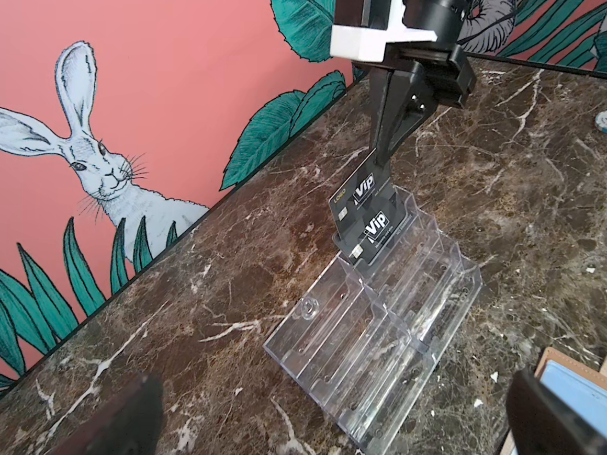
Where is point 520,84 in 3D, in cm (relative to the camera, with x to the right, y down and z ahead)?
(36.0, -22.1, 53.7)

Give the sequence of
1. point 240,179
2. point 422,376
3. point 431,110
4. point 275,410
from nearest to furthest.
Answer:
point 431,110, point 422,376, point 275,410, point 240,179

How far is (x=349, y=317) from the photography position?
33.9cm

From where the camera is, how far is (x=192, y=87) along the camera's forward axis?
1.760ft

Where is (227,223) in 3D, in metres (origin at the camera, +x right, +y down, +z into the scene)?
(-0.117, -0.009, 0.570)

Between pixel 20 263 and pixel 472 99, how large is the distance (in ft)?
2.277

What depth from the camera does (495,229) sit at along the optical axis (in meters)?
0.409

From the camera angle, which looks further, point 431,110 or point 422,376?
point 422,376

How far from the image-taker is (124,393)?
0.093 metres

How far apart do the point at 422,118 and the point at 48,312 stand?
55.6cm

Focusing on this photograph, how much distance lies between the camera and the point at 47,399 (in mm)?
485

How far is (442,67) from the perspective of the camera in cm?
27.5

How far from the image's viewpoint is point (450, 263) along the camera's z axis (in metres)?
0.397

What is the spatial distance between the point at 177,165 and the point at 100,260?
170mm

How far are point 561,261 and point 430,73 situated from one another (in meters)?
0.245

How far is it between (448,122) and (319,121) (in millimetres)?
236

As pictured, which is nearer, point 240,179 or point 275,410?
point 275,410

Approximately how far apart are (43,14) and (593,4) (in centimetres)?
76.7

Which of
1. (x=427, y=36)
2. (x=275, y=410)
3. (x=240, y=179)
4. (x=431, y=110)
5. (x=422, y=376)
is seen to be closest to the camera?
(x=427, y=36)

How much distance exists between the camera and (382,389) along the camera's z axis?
1.156 ft

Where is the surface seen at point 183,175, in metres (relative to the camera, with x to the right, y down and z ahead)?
(-0.192, -0.082, 0.586)

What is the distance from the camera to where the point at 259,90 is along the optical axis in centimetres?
60.9

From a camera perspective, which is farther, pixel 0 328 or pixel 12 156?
pixel 0 328
